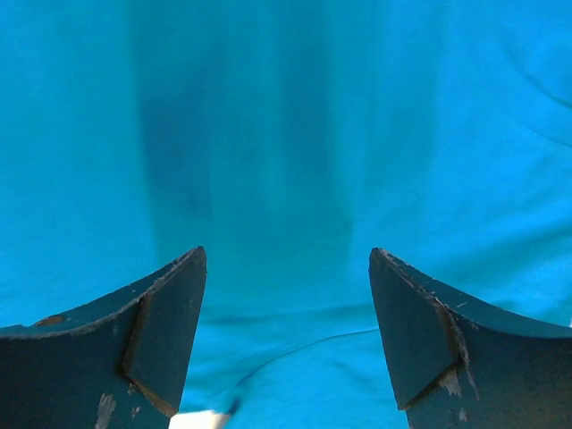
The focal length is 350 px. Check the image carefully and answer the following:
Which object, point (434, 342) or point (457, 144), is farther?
point (457, 144)

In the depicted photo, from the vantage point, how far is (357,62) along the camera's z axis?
0.497 ft

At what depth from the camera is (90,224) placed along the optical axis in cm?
16.3

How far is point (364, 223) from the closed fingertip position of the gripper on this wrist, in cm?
4.7

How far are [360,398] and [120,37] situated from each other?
0.22 meters

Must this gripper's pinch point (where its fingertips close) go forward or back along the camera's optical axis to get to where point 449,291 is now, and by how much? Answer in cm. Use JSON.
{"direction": "back", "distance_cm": 5.4}

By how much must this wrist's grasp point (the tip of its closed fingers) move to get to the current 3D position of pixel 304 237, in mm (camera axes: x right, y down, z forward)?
(8, -7, 25)

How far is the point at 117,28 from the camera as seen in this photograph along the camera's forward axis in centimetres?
13.9

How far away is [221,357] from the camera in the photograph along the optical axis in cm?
19.0

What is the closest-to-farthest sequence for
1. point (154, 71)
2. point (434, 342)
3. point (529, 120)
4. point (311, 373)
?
point (434, 342) < point (154, 71) < point (529, 120) < point (311, 373)

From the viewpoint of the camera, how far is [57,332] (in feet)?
0.20

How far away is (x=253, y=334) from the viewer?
18.8cm

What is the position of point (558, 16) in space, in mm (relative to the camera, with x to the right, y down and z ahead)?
(119, -89, 154)

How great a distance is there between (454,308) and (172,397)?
3.43 inches

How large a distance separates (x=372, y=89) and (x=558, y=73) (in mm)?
89

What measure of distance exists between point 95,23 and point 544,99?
0.663 ft

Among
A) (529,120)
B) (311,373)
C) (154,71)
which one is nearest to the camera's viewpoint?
(154,71)

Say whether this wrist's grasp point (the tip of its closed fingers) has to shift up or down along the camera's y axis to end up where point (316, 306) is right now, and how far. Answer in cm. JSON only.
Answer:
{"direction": "down", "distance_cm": 3.1}

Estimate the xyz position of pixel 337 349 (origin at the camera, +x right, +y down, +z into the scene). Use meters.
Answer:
(0.026, 0.074, 0.195)

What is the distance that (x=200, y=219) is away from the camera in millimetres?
167

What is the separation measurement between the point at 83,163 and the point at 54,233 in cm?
3.8

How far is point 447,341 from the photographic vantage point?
0.08m

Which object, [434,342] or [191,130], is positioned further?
[191,130]

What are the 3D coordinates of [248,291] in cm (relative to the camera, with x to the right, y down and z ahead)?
(-2.1, 3.9, 18.1)

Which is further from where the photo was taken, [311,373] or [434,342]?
[311,373]

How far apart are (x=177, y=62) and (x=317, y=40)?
0.196 feet

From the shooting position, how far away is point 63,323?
73 mm
